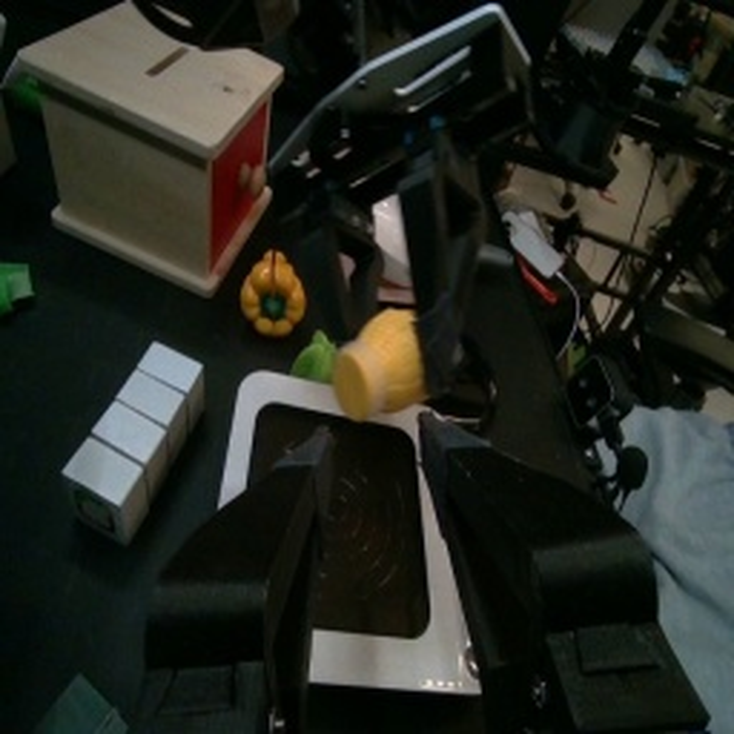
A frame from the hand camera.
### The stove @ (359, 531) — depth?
around 28.1 centimeters

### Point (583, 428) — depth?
around 42.7 centimeters

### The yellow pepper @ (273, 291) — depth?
around 36.9 centimeters

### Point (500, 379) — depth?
around 45.5 centimeters

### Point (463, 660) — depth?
around 25.4 centimeters

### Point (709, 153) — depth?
around 107.5 centimeters

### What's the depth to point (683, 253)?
around 144.4 centimeters

